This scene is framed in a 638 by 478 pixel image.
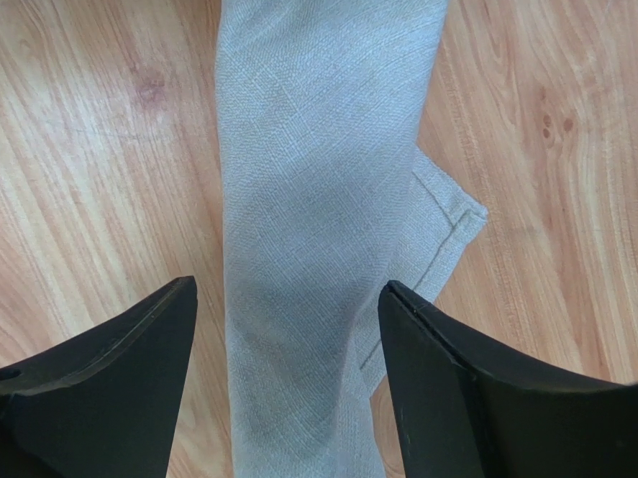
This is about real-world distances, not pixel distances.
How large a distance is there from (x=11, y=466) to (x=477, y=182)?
190mm

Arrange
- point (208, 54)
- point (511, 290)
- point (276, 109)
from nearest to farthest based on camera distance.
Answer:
point (276, 109) → point (208, 54) → point (511, 290)

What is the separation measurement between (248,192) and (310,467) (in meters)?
0.10

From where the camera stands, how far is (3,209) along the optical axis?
6.21 inches

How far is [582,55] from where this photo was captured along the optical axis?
0.21 meters

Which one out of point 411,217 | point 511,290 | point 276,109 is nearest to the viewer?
point 276,109

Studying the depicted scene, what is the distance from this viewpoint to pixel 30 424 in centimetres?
5.5

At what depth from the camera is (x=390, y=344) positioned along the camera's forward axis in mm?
133

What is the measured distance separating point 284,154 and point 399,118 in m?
0.04

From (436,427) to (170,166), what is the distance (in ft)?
0.42

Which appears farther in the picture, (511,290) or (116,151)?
(511,290)

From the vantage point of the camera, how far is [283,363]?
155 mm

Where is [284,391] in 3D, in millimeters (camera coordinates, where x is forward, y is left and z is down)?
(156, 12, 52)

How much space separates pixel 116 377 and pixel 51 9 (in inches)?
5.47

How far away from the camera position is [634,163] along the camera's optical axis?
22.3 cm

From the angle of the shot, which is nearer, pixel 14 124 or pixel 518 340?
pixel 14 124

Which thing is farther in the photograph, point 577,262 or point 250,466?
point 577,262

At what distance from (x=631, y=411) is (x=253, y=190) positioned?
11.9 cm

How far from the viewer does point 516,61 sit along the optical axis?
201 millimetres

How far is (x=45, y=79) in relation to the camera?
0.511 ft

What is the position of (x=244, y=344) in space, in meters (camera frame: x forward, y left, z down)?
(0.154, 0.025, 0.035)

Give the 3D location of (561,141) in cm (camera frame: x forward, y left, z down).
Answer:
(21.1, -10.7, -4.3)

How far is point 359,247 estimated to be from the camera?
15.7cm
